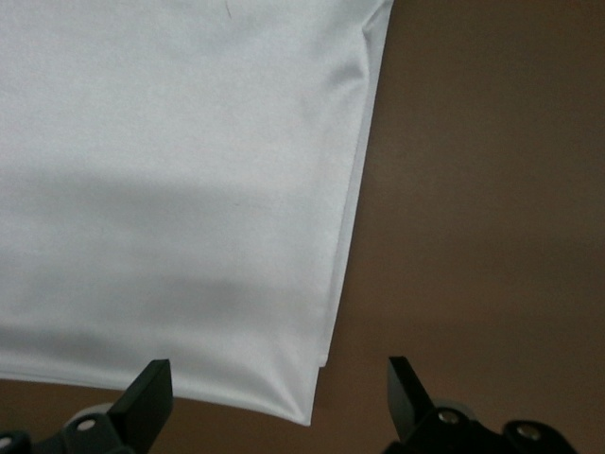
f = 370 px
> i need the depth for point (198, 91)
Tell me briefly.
About 25.9cm.
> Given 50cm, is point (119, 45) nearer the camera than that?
yes
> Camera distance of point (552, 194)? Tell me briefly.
Roughly 29.0cm.
